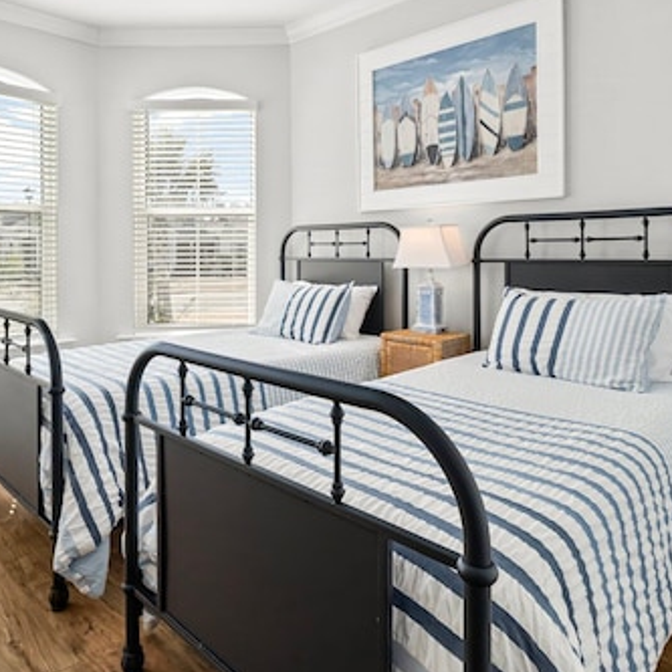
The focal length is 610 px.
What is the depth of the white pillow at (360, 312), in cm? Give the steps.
Endpoints: (366, 285), (344, 339)
Physical size ≈ 34.6 cm
Apparent size = √((366 - 344)² + (339 - 285)²) = 58 px
Depth = focal length × physical size / apparent size = 610 × 34.6 / 58 = 363.9 cm
